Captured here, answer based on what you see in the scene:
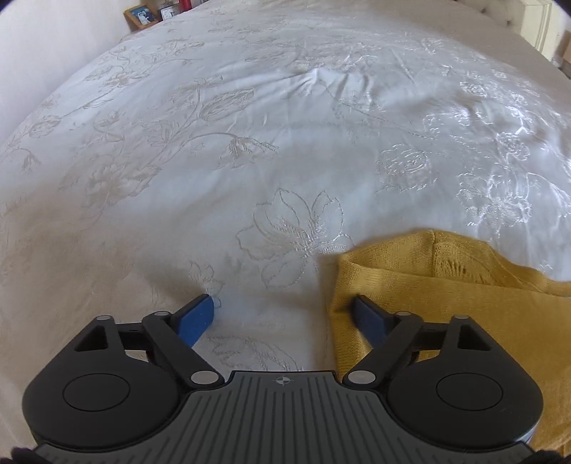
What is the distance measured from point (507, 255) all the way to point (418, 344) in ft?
0.412

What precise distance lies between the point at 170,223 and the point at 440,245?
6.72 inches

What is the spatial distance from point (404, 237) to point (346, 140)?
3.77 inches

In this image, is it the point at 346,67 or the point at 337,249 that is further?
the point at 346,67

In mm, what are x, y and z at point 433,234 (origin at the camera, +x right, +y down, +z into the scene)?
(92, -2, 143)

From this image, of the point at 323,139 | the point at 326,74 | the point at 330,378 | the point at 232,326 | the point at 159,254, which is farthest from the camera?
the point at 326,74

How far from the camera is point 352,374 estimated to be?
0.203 feet

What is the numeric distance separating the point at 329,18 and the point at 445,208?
596 mm

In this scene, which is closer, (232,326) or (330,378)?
(330,378)

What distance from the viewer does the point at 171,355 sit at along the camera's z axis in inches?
2.69

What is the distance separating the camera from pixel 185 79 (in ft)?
0.931

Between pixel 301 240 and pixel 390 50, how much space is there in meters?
0.410

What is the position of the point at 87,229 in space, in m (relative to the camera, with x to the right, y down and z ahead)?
(-0.154, -0.007, 0.168)

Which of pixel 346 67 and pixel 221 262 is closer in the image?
pixel 221 262

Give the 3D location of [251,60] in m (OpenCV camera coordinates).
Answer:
(-0.042, -0.241, 0.298)

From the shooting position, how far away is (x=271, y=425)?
4.5cm

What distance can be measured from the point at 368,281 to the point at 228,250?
0.259 ft

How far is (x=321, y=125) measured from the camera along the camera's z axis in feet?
0.681

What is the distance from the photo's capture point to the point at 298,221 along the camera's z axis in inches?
6.12

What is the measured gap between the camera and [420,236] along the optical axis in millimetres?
143

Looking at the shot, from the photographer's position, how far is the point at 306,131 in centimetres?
20.2

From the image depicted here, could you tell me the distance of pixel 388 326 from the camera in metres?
0.094

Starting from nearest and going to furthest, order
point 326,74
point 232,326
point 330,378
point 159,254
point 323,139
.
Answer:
1. point 330,378
2. point 232,326
3. point 159,254
4. point 323,139
5. point 326,74
